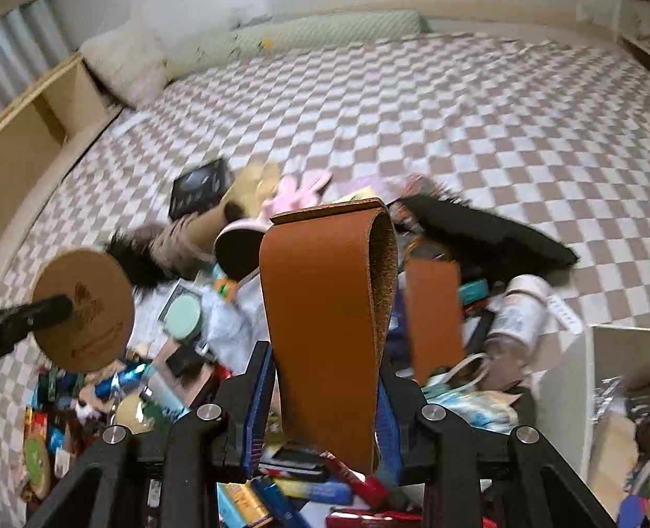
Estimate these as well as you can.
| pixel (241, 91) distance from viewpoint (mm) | 758 |
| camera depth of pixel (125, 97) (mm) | 822 |
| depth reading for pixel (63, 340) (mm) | 176 |
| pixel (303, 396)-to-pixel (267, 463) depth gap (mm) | 138 |
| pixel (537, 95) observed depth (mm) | 515 |
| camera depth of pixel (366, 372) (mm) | 93 |
